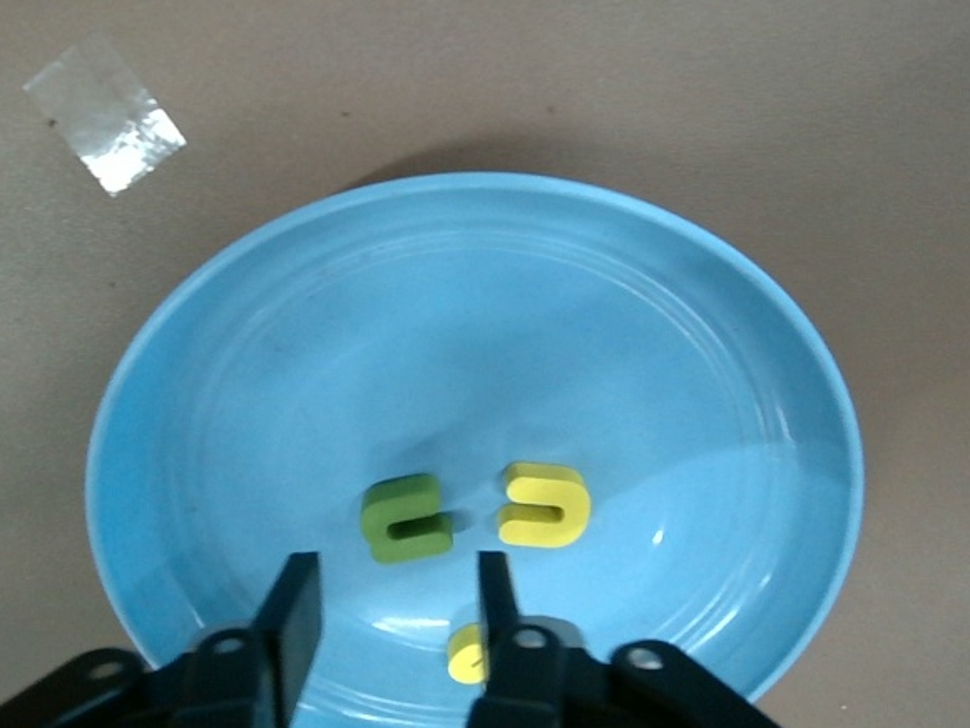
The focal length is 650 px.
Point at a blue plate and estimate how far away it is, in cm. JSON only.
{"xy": [452, 327], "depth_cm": 16.4}
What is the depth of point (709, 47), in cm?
14.5
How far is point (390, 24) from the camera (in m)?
0.143
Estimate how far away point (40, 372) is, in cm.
17.7
